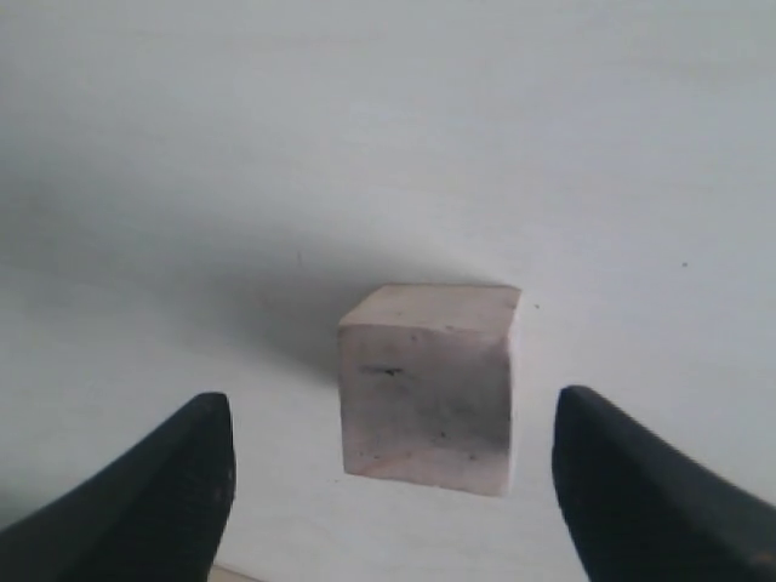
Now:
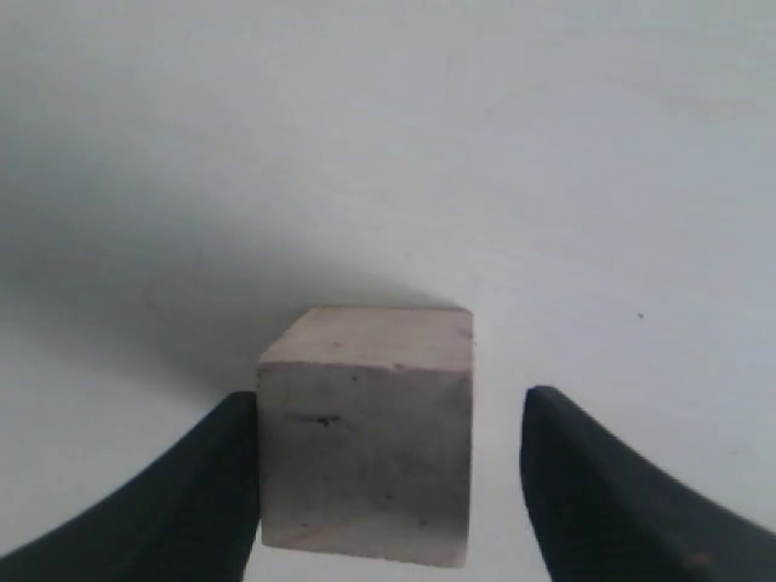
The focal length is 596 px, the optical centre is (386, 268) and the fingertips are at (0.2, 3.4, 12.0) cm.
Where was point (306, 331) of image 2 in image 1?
[376, 302]
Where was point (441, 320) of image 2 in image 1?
[491, 295]
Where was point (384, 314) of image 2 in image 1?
[445, 290]
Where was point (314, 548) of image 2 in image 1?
[384, 476]
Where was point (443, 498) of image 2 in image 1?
[487, 438]
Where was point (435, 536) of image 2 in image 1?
[482, 469]
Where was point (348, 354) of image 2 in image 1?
[409, 319]
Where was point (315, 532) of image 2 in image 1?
[385, 463]
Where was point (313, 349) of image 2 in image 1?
[381, 316]
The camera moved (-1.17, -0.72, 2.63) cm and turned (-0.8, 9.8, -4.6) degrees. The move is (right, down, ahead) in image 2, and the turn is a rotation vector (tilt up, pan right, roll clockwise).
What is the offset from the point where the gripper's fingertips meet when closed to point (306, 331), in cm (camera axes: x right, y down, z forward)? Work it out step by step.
Same point in image 1: (376, 302)
Lens distortion: small
Without the rotation = (376, 302) rotated by (0.8, -9.8, 4.6) degrees = (270, 289)
Parallax in y = 289 − 331 = -42 px
Pixels from centre = 289 − 268 = 21 px
Depth = (focal length × move down − pixels from centre × move ahead) / parallax = (596 × (-0.72) − 21 × 2.63) / (-42) = (-429.12 − 55.23) / (-42) = -484.35 / (-42) = 11.5 cm
Right of the camera = (x − centre x) × depth / focal length = (306 − 386) × 11.5 / 596 = -1.5 cm
Down from the camera = (y − centre y) × depth / focal length = (331 − 268) × 11.5 / 596 = 1.2 cm
Offset = (right, down, depth) − fingertips = (-1.5, 1.2, 11.5) − (0.2, 3.4, 12.0) = (-1.7, -2.2, -0.5) cm
Between the fingers? no
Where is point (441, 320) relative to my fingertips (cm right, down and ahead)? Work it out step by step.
Same point in image 1: (491, 295)
Lens distortion: small
Without the rotation = (491, 295) rotated by (0.8, -9.8, 4.6) degrees = (386, 290)
Parallax in x = 386 − 441 = -55 px
Pixels from centre = 386 − 386 = 0 px
Depth = (focal length × move right − pixels from centre × move ahead) / parallax = (596 × (-1.17) − 0 × 2.63) / (-55) = (-697.32 − 0) / (-55) = -697.32 / (-55) = 12.7 cm
Right of the camera = (x − centre x) × depth / focal length = (441 − 386) × 12.7 / 596 = 1.2 cm
Down from the camera = (y − centre y) × depth / focal length = (320 − 268) × 12.7 / 596 = 1.1 cm
Offset = (right, down, depth) − fingertips = (1.2, 1.1, 12.7) − (0.2, 3.4, 12.0) = (1.0, -2.3, 0.7) cm
Between the fingers? no
